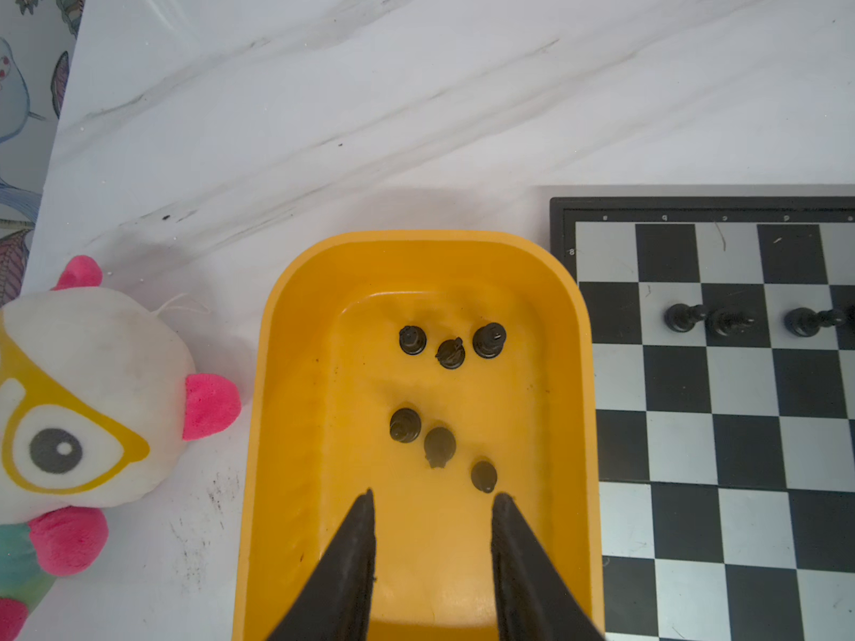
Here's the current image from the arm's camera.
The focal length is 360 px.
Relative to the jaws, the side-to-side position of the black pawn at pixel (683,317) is 14.4 centimeters to the right.
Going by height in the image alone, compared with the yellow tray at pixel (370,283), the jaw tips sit lower.
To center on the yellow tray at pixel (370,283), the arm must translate left.
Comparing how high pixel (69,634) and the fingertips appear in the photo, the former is lower.
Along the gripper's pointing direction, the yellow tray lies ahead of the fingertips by 15.7 centimeters.
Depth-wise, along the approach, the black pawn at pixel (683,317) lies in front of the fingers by 11.8 centimeters.
